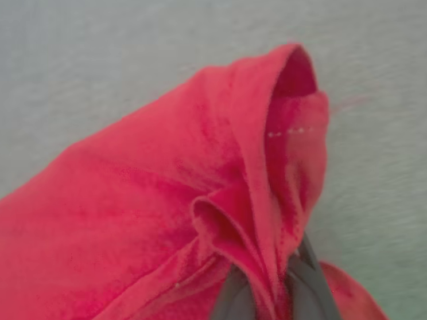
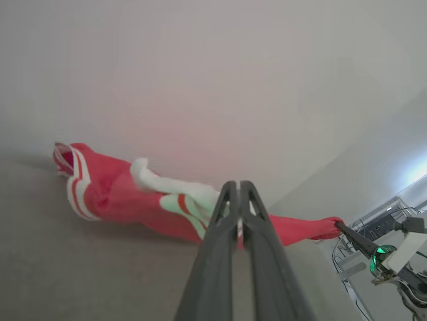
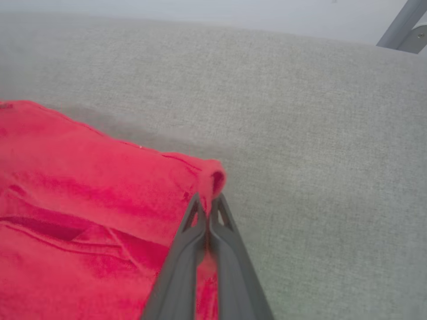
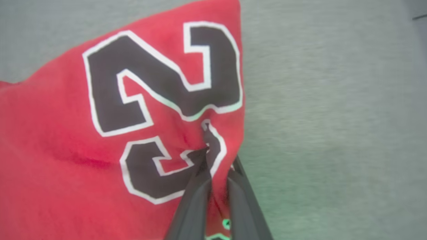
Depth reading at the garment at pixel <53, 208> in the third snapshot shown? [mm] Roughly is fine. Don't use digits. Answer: One hundred sixty-four millimetres.
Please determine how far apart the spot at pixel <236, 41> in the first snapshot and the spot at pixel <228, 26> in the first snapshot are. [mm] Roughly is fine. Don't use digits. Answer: Seventeen millimetres.
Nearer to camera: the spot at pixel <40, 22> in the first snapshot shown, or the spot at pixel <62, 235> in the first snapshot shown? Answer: The spot at pixel <62, 235> in the first snapshot shown.
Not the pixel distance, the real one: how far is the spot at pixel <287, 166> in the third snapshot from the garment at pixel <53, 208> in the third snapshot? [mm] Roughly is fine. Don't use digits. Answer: Two hundred one millimetres.
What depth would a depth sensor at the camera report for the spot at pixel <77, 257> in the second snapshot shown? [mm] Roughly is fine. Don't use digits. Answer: Two hundred forty-one millimetres.
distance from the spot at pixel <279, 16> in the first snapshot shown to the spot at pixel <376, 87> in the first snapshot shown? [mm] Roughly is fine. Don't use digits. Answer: Eighty-nine millimetres.
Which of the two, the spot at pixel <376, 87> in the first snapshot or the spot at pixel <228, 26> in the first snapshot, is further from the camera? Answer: The spot at pixel <228, 26> in the first snapshot.
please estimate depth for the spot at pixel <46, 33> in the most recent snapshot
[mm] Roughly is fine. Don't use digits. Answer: One hundred ninety-two millimetres.
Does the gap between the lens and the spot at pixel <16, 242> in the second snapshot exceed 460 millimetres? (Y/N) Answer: N.
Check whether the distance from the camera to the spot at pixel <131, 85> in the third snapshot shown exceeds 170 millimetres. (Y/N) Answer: Y.
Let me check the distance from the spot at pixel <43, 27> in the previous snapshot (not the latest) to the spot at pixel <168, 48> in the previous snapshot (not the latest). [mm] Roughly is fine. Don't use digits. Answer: Two hundred eleven millimetres.
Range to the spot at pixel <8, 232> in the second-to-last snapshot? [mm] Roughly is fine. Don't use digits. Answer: One hundred sixty millimetres.
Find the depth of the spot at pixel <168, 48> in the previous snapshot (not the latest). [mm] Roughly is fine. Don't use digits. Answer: Two hundred sixty-seven millimetres.
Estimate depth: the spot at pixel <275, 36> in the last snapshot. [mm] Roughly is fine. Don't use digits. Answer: One hundred sixty-nine millimetres.
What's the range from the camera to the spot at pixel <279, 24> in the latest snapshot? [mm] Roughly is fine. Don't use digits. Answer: One hundred seventy-three millimetres.
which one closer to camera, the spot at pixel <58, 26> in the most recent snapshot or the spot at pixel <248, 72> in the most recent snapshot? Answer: The spot at pixel <248, 72> in the most recent snapshot.
